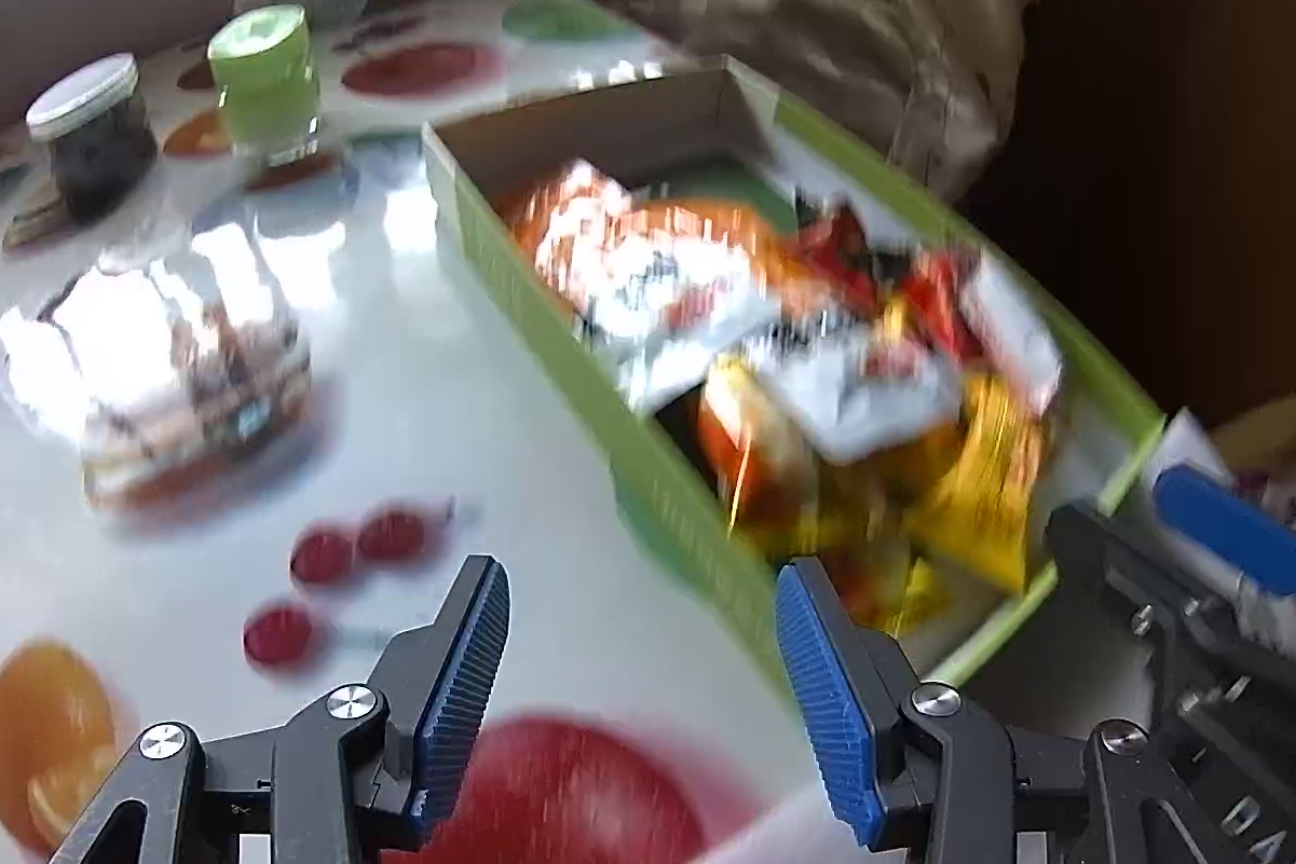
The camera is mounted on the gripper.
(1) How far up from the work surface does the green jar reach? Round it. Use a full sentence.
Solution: The green jar stands 6cm high.
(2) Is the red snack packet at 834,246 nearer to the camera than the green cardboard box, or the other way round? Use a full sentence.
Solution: Of the green cardboard box and the red snack packet at 834,246, nearest the camera position is the red snack packet.
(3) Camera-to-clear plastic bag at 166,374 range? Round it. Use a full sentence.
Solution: Seen from the camera, the clear plastic bag at 166,374 lies at a depth of 19cm.
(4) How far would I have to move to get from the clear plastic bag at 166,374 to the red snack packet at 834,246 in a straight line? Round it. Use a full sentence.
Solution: The actual distance between the clear plastic bag at 166,374 and the red snack packet at 834,246 is close to 24cm.
